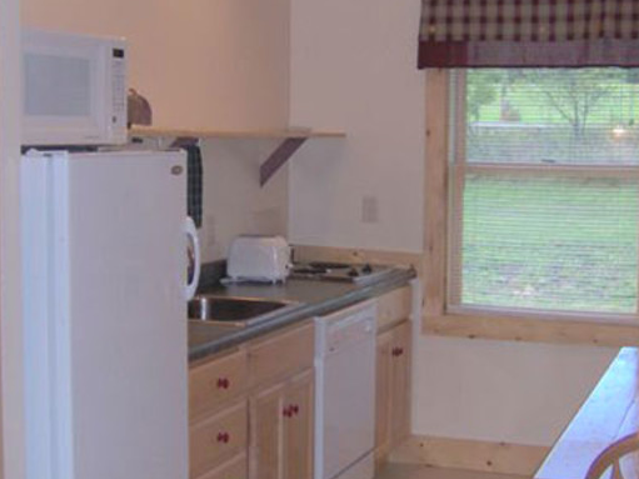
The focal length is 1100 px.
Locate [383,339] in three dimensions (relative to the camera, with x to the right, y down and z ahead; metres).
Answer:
(0.28, 0.44, 4.82)

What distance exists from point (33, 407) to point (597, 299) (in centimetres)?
308

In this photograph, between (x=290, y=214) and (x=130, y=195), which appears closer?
(x=130, y=195)

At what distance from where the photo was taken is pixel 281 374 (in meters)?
3.86

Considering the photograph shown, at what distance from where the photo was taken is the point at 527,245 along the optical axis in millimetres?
5103

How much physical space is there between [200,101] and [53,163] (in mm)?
1914

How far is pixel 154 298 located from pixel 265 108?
7.64ft

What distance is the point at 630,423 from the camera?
9.45 ft

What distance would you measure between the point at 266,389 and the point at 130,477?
96cm

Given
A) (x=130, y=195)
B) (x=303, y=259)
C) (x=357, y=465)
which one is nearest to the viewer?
(x=130, y=195)

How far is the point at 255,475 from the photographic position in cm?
369

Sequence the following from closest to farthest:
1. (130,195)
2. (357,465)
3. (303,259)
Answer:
(130,195), (357,465), (303,259)

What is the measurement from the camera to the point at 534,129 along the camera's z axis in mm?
5040

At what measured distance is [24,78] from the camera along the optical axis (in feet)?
8.93

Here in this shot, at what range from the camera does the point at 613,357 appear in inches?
195

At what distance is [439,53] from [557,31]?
53 cm

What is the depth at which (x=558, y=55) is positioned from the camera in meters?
4.83

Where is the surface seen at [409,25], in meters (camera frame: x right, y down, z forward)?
(0.42, -1.00, 5.14)

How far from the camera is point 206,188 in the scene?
461cm

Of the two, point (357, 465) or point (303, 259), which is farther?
point (303, 259)

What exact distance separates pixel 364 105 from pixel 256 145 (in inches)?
22.2

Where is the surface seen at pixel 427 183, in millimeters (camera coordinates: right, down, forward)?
(503, -264, 5165)
